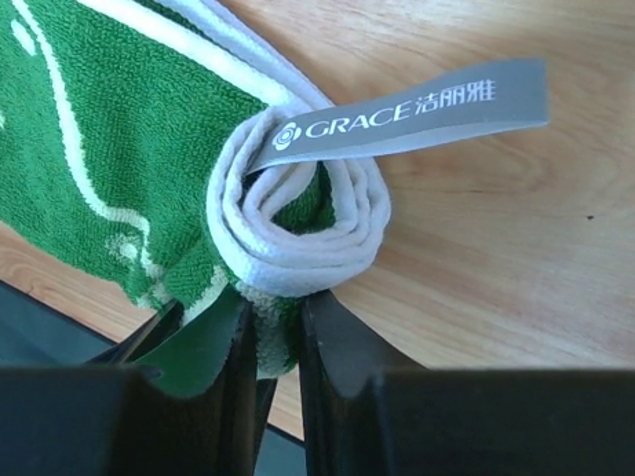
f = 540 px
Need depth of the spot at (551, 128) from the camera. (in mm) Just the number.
116
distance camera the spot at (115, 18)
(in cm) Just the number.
13.3
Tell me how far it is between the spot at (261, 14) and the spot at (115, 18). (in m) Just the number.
0.039
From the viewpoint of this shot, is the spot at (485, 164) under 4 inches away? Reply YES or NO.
NO
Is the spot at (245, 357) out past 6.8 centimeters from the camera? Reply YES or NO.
YES
